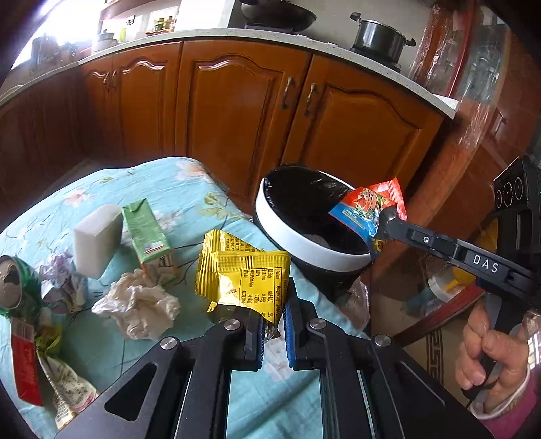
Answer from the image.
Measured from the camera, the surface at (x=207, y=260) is 111 mm away.
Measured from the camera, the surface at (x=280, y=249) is 251 mm away.
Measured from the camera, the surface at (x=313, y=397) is 141 mm away.
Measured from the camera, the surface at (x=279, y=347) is 171 mm away.
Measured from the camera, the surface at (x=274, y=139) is 655 mm away.
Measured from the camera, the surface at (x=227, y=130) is 670 mm away.
